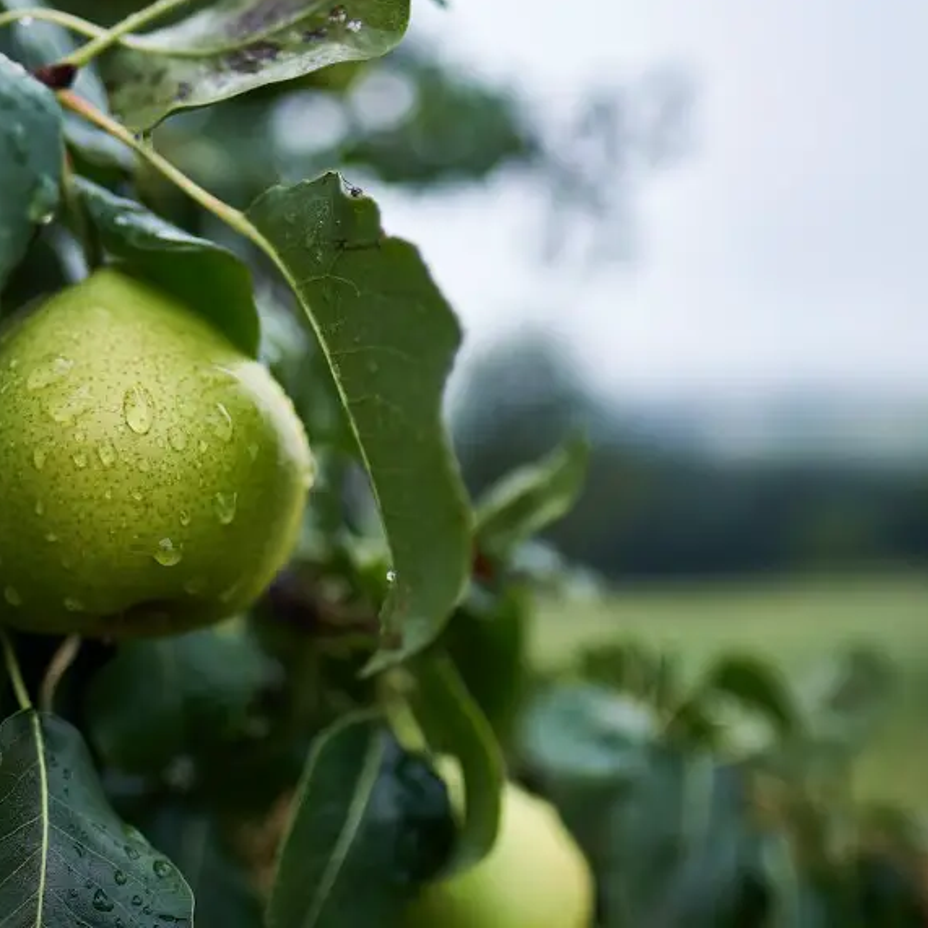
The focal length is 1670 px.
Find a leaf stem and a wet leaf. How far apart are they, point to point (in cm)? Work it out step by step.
Leaf stem: pixel (176, 177), depth ≈ 27.0 cm
Wet leaf: pixel (382, 389), depth ≈ 27.2 cm
Offset in the image plane ≈ 4.8 cm
Depth offset = 27.2 - 27.0 = 0.2 cm
Distance = sqrt(offset in the image plane^2 + depth offset^2) = sqrt(4.8^2 + 0.2^2) = 4.8 cm
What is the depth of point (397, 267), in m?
0.27
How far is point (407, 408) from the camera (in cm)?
27.2
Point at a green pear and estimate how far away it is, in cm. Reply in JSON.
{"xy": [116, 468], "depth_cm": 26.0}
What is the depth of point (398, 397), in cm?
27.2
